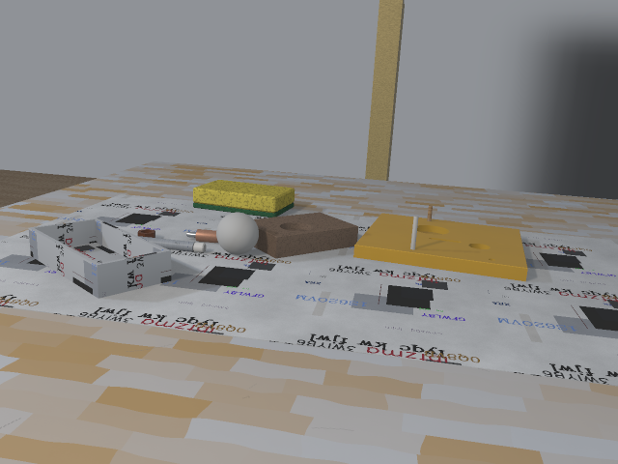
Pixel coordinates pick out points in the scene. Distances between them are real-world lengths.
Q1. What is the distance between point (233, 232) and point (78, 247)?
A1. 14 cm

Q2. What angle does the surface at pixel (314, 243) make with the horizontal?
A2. 90 deg

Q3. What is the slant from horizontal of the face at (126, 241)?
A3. 90 deg

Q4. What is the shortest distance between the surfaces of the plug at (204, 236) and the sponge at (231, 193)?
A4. 12 cm

